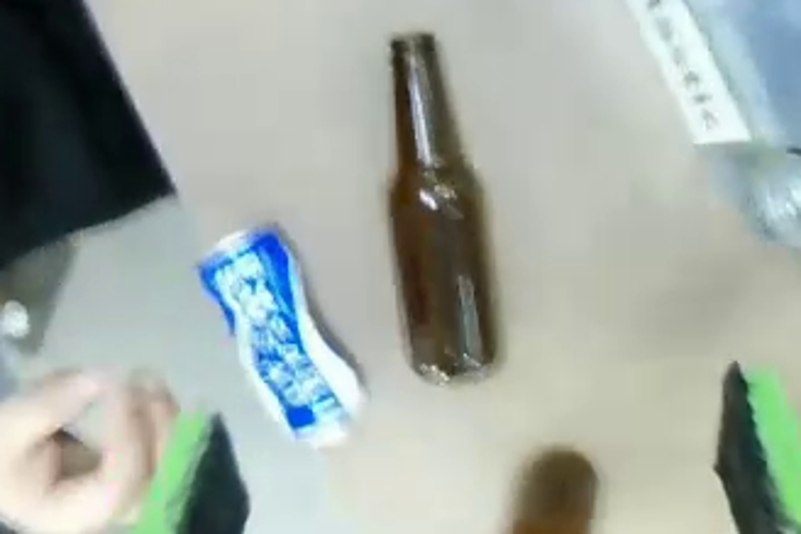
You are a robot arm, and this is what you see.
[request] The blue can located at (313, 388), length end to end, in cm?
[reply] 13.6 cm end to end.
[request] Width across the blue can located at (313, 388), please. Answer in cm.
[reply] I'd say 4.8 cm.
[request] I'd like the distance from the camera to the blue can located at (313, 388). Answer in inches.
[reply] About 19.9 in.
